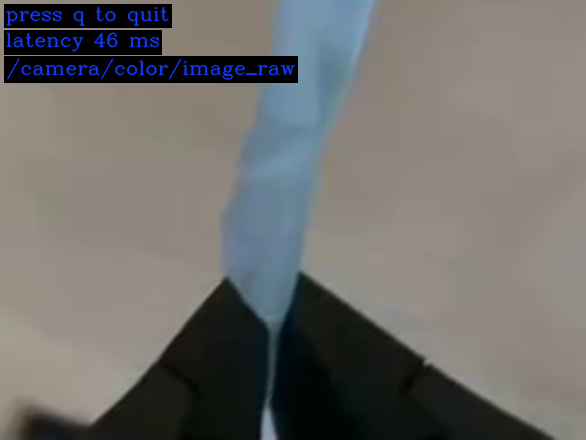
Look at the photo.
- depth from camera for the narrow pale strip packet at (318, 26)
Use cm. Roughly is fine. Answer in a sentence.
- The depth at the narrow pale strip packet at (318, 26) is 14 centimeters.
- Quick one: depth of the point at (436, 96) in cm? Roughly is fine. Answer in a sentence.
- The point at (436, 96) has a depth from the camera of 15 centimeters.
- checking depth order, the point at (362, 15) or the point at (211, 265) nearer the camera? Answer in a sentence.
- The point at (362, 15) and the point at (211, 265) differ in depth, and the closer of them is the point at (362, 15).
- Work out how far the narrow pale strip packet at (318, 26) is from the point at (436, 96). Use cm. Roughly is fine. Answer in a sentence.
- Going straight from the narrow pale strip packet at (318, 26) to the point at (436, 96) covers 3 centimeters.
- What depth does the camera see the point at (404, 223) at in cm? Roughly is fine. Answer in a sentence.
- The distance between the camera and the point at (404, 223) comes out to 16 centimeters.
